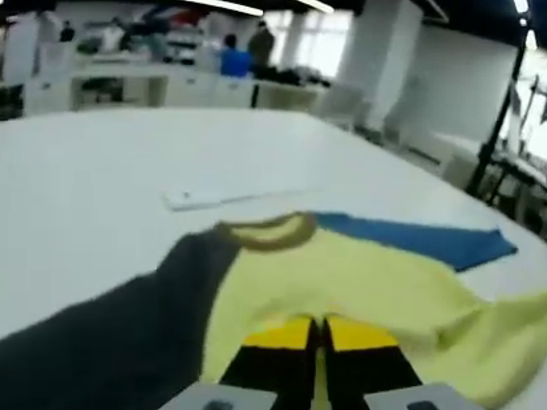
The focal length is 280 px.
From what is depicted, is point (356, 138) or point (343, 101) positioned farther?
point (343, 101)

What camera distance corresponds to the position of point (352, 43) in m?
3.877

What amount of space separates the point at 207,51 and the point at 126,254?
109.85 inches

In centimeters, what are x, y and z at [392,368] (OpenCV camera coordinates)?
(3.2, 4.7, 6.5)

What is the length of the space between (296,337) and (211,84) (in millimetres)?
2326

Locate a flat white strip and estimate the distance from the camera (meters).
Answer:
(206, 198), 0.397 meters

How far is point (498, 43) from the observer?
9.200 ft

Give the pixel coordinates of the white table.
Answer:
[41,194]

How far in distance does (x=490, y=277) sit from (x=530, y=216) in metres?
2.044

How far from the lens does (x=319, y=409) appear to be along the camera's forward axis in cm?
16.2

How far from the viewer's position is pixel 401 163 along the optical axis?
0.793 m

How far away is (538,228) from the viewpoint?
1462 millimetres

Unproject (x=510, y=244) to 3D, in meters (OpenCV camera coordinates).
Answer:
(0.482, 0.088, 0.425)

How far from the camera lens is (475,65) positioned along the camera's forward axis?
318.2 cm

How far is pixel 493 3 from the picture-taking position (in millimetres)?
2199

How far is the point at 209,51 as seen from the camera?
2.485 metres

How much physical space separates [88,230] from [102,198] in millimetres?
74

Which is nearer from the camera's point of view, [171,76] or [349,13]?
[171,76]

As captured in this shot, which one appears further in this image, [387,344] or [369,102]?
[369,102]
